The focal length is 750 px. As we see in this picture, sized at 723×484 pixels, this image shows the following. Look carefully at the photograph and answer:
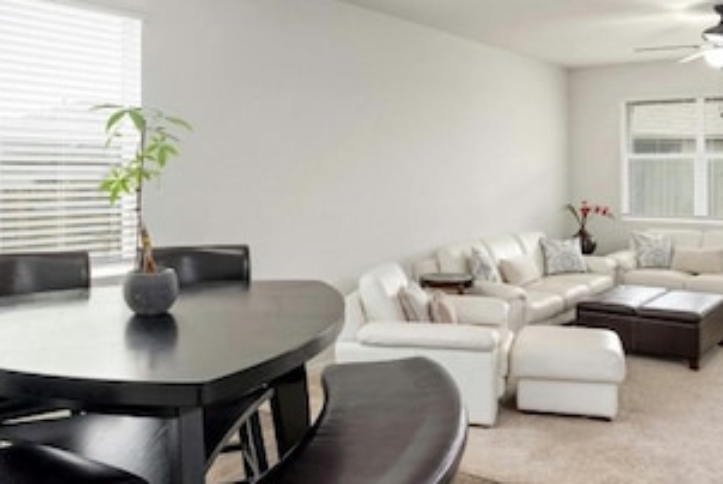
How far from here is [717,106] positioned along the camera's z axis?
7.24 m

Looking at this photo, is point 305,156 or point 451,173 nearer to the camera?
point 305,156

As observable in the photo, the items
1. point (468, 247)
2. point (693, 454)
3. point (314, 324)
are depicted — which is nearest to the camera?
point (314, 324)

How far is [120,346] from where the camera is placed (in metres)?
1.65

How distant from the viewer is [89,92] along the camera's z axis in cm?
376

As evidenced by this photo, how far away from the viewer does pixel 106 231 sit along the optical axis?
387cm

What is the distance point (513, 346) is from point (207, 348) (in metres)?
2.83

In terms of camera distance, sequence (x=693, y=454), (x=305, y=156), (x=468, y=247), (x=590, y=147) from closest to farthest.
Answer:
1. (x=693, y=454)
2. (x=305, y=156)
3. (x=468, y=247)
4. (x=590, y=147)

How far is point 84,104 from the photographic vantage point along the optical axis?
3.74 m

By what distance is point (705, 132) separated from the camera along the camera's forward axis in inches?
289

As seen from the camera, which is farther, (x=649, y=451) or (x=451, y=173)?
(x=451, y=173)

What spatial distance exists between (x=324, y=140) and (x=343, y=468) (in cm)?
380

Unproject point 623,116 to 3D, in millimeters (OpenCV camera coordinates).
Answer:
(2823, -1349, 7792)

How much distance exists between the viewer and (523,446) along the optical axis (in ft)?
11.8

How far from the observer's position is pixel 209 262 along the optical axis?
2.94 meters

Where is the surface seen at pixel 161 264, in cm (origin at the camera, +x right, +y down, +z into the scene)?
(-74, 8, 292)

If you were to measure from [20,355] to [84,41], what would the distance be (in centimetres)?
255

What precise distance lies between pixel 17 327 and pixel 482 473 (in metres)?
2.13

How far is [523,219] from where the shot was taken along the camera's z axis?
24.2 feet

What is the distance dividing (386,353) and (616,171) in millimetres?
4916

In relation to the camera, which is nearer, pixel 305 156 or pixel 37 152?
pixel 37 152

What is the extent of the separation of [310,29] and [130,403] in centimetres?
387

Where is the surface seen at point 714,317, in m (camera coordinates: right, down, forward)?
(2.51, 0.54, 5.11)
